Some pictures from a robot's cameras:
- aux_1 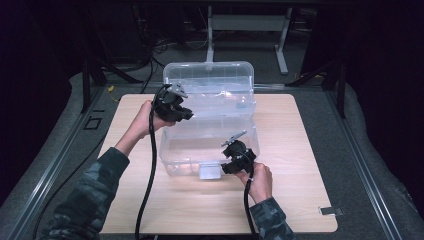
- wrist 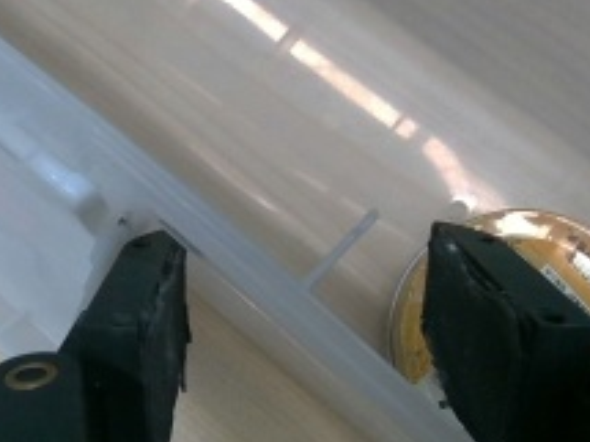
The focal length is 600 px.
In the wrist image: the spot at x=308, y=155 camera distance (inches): 7
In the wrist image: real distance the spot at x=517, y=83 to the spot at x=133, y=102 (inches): 5
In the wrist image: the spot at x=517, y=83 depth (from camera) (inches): 8
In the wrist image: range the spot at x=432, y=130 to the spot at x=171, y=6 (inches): 4
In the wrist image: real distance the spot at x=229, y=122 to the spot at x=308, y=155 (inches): 1
